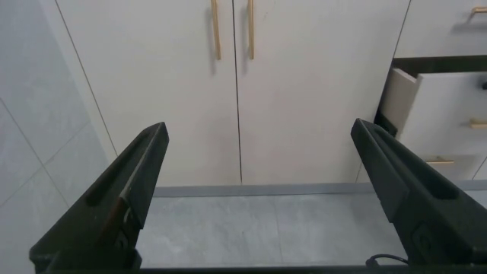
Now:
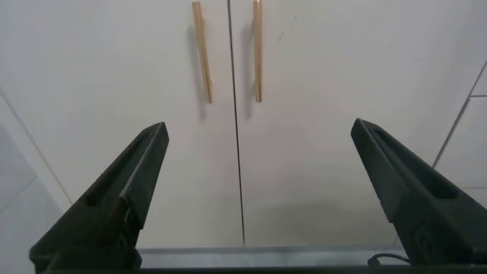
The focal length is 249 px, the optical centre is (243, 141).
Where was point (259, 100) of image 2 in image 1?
[251, 58]
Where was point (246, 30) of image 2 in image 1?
[243, 11]
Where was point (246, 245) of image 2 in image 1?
[243, 183]
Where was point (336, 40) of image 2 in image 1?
[301, 18]
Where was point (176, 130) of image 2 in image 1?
[194, 82]
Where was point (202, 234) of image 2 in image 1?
[209, 173]
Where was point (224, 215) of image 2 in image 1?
[226, 155]
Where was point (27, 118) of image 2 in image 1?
[91, 71]
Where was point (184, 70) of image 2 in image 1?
[202, 37]
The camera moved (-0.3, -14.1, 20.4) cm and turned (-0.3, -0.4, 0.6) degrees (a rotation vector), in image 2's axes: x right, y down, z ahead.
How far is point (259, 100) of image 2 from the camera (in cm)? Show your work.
Match in image 1: (251, 58)
Lens distortion: small
Without the rotation = (251, 58) rotated by (0.3, 0.4, -0.6) degrees = (252, 56)
Shift in y = 56 − 100 = -44 px
Pixels from centre = 56 − 141 = -85 px
Depth = (focal length × move down − pixels from centre × move ahead) / shift = (249 × (-14.1) − (-85) × 20.4) / (-44) = (-3510.9 − (-1734)) / (-44) = -1776.9 / (-44) = 40.4 cm
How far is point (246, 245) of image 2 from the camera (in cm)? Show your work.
Match in image 1: (243, 183)
Lens distortion: small
Without the rotation = (243, 183) rotated by (0.3, 0.4, -0.6) degrees = (245, 182)
Shift in y = 182 − 245 = -63 px
Pixels from centre = 182 − 141 = 41 px
Depth = (focal length × move down − pixels from centre × move ahead) / shift = (249 × (-14.1) − 41 × 20.4) / (-63) = (-3510.9 − 836.4) / (-63) = -4347.3 / (-63) = 69.0 cm
